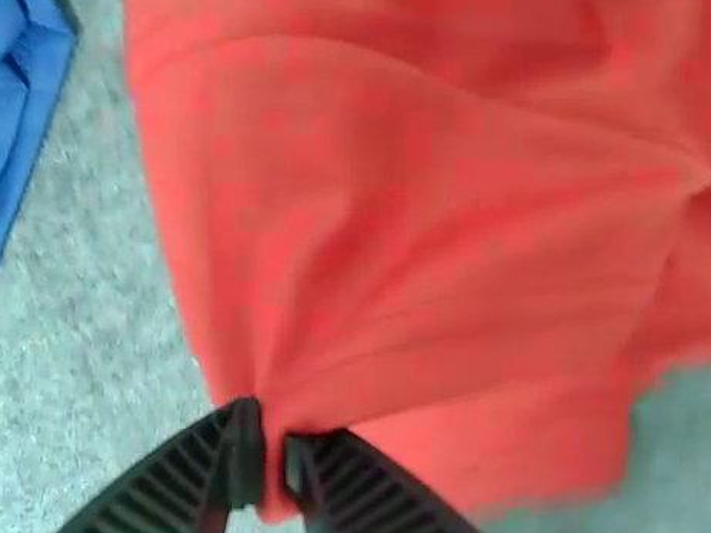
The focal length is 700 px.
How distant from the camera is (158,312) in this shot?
212 mm

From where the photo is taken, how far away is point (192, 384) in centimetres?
22.2

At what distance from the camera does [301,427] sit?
0.127m

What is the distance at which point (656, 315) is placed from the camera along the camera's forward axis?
205mm

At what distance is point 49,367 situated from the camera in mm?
215

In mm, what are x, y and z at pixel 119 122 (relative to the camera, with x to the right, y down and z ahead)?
(-66, -40, 193)

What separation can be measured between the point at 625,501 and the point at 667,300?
0.093m

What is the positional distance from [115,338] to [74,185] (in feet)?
0.163

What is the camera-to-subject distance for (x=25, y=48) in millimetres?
183

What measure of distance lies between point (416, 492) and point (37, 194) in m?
0.147

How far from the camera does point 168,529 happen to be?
0.093 metres

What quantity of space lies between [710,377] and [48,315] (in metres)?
0.213

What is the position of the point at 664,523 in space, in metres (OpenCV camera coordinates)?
(0.112, 0.094, 0.264)

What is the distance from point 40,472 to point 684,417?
0.714ft

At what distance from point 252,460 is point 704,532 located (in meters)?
0.217

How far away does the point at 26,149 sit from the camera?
0.630 ft

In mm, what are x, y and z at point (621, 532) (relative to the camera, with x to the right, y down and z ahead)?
(97, 98, 263)

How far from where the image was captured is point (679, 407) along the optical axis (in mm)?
243
